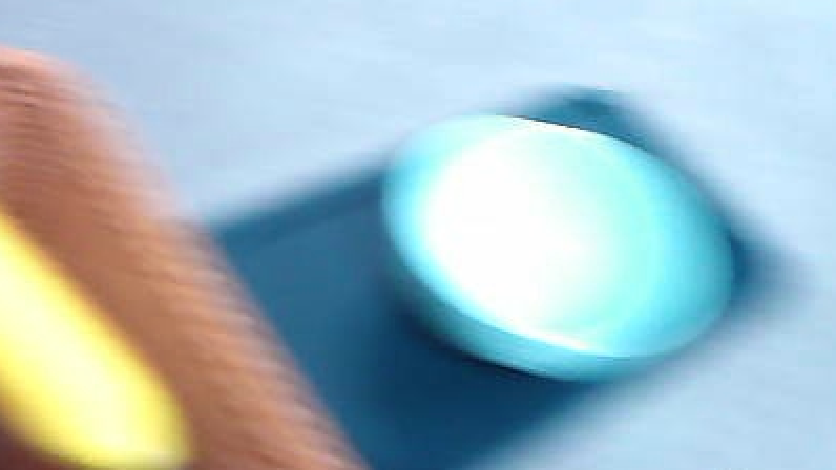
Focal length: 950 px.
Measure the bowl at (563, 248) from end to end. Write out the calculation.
Real size: about 18.0 cm
Edges: (384, 216), (732, 286)
Size in the image = sqrt((732 - 384)^2 + (286 - 216)^2) = 355 px
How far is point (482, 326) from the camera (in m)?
0.365
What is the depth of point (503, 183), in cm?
43.8
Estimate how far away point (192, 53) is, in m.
0.488
